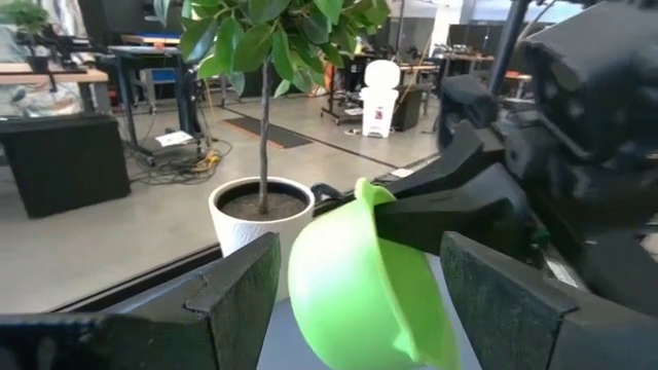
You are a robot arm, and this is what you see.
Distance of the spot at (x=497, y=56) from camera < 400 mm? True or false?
False.

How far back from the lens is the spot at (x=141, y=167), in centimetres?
301.5 cm.

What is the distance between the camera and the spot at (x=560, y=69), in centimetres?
13.1 cm.

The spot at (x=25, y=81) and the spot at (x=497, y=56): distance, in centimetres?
266.3 cm.

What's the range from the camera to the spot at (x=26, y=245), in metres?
1.856 m.

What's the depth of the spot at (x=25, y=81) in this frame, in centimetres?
206.9 cm.

